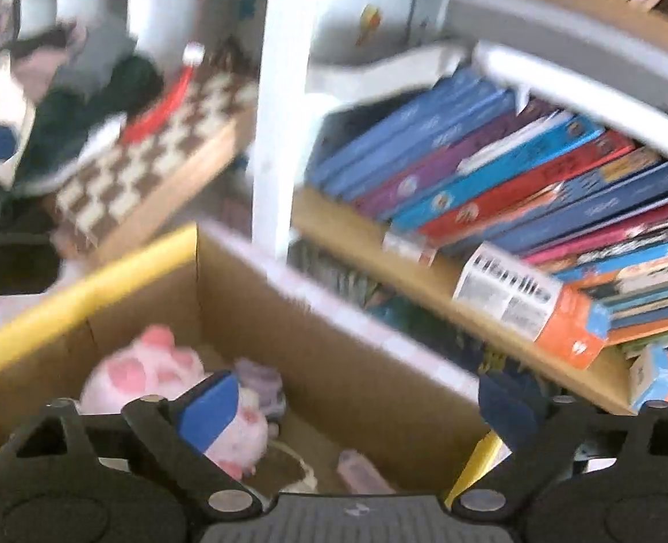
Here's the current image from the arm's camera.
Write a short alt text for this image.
A gripper above a box of toys beside a bookshelf.
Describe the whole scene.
A dark gripper with blue pads is held over an open box containing a pink and white plush and a few smaller items. To the right, colourful books lean on a wooden shelf with a white frame. A brown and white checkered board and a pile of dark items are in the background on the left.
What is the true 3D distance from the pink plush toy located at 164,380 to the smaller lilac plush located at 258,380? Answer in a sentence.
My estimate is 8.4 centimeters.
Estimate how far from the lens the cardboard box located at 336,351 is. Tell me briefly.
About 24.3 centimeters.
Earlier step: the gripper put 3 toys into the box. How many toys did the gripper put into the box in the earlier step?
It put 3 toys into the box.
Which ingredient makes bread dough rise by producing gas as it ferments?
Yeast
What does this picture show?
It shows a gripper reaching over an open cardboard box of soft toys, next to a shelf of books.
